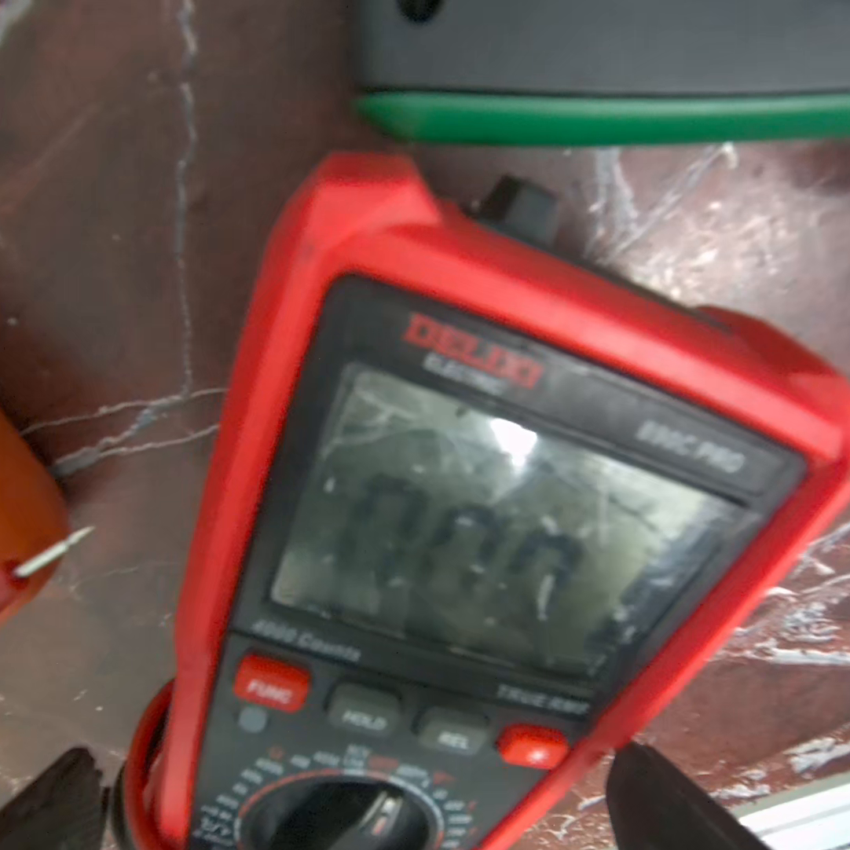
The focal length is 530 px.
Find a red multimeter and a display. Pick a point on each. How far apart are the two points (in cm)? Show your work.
Red multimeter: pixel (527, 466), depth ~ 6.4 cm
Display: pixel (533, 591), depth ~ 7.2 cm
Difference across the image ~ 1.6 cm
Depth difference = 7.2 - 6.4 = 0.8 cm
Distance = sqrt(difference across the image**2 + depth difference**2) = sqrt(1.6**2 + 0.8**2) = 1.8 cm
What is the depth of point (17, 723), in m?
0.167
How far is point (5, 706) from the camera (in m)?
0.163
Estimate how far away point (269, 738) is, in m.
0.084
